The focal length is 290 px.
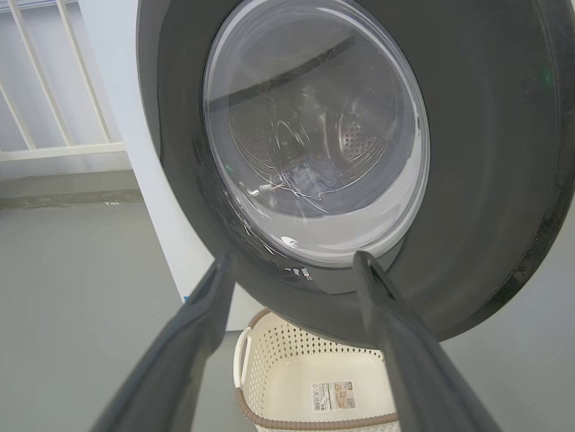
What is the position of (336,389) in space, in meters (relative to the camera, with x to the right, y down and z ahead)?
(0.089, 0.312, 0.523)

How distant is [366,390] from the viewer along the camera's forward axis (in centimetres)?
51.2

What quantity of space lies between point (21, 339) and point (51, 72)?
87.1 centimetres

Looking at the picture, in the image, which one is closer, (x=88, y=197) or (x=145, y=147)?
(x=145, y=147)

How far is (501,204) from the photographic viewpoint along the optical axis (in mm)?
197

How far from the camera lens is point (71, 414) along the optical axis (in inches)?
20.80

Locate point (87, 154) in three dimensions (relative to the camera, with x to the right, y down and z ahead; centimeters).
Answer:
(-81.1, -24.9, 120.2)

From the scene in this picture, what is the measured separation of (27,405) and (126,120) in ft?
1.873

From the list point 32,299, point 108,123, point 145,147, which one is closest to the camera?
point 145,147

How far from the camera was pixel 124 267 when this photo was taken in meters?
0.891

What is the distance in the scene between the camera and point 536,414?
440 millimetres

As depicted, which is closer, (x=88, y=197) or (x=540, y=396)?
(x=540, y=396)

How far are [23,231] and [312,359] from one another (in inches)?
48.21

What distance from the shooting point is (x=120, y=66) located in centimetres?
37.7

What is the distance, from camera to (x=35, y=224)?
1176 millimetres

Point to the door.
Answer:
[489,179]

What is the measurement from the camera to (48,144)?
1156 millimetres

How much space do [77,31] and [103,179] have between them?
54.5cm
